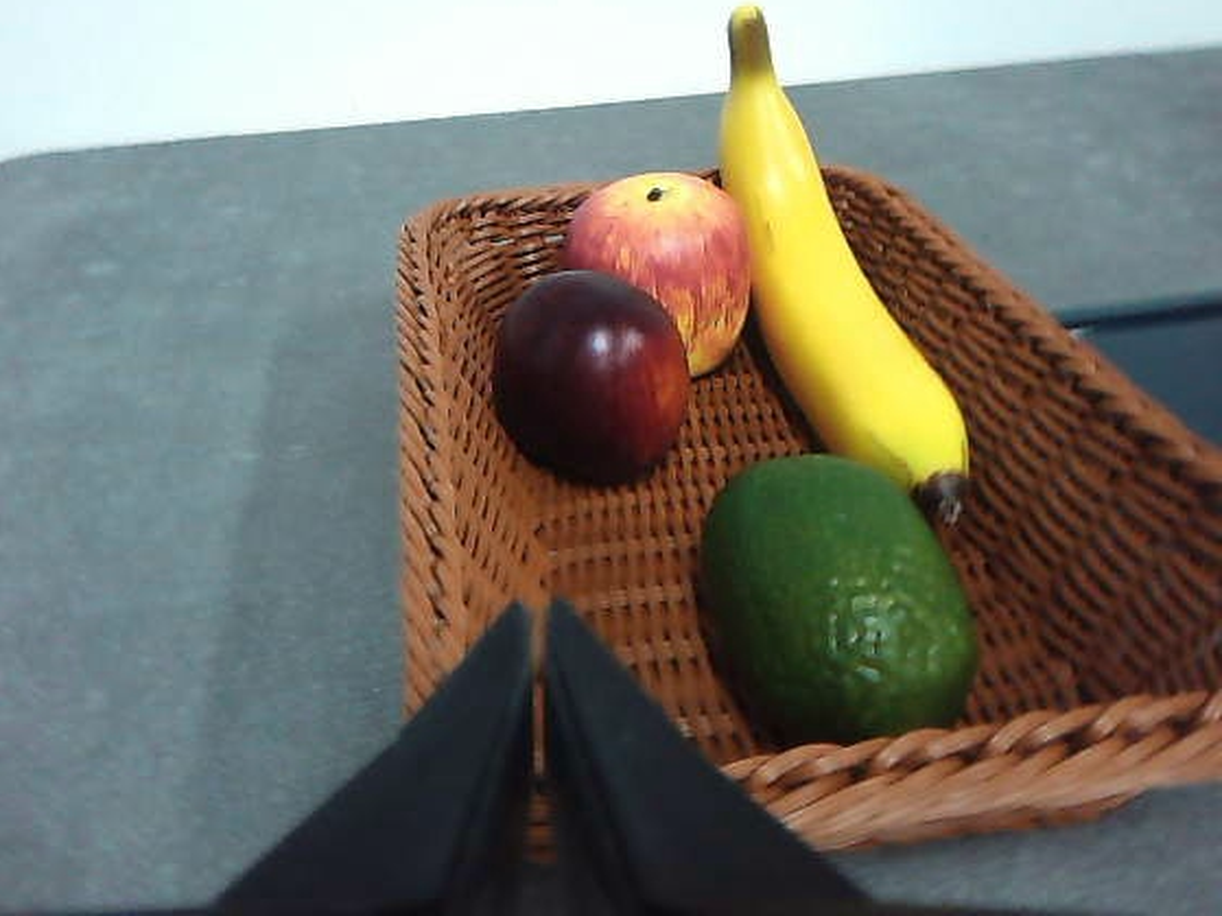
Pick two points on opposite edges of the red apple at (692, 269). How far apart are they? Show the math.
Real size ~ 6.9 cm
Endpoints: (601, 188), (745, 316)
Size in pixels = sqrt((745 - 601)**2 + (316 - 188)**2) = 193 px
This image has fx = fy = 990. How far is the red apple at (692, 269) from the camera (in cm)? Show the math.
Distance = focal length * real size / size in pixels = 990 * 6.9 / 193 = 35.4 cm
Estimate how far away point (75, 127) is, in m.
0.672
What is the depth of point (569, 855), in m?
0.104
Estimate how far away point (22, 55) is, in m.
0.643
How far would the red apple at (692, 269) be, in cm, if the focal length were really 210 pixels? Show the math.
Distance = focal length * real size / size in pixels = 210 * 6.9 / 193 = 7.5 cm
